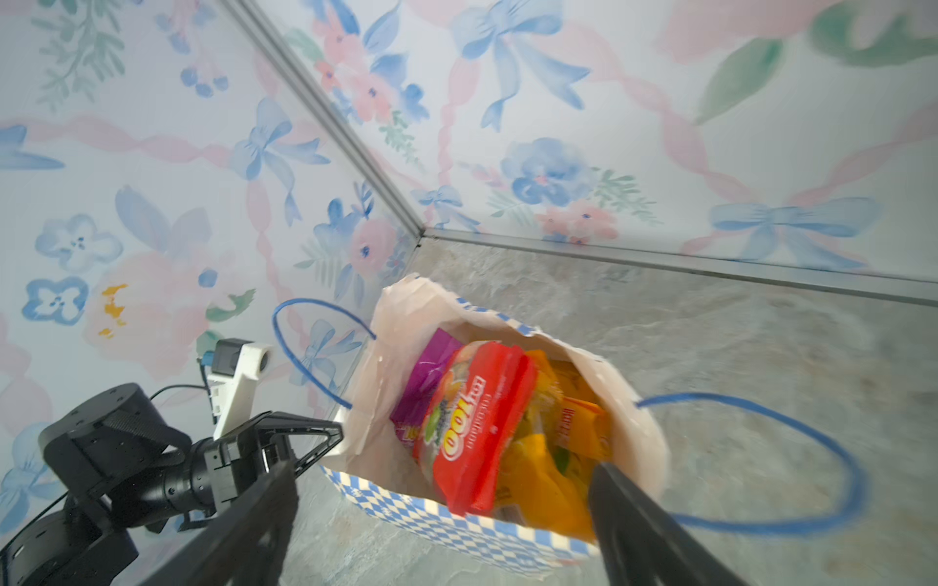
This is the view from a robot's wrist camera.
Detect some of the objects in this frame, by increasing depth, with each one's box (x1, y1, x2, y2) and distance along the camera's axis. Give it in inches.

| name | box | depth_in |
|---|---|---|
| red snack bag | [414, 342, 536, 515] | 11.2 |
| yellow snack bag | [493, 433, 596, 543] | 11.2 |
| yellow snack bag | [514, 351, 563, 438] | 13.0 |
| yellow snack bag | [553, 397, 611, 461] | 13.7 |
| yellow snack bag | [554, 448, 597, 503] | 13.8 |
| blue checkered bag | [322, 275, 669, 576] | 15.0 |
| purple snack bag | [389, 329, 464, 449] | 17.0 |

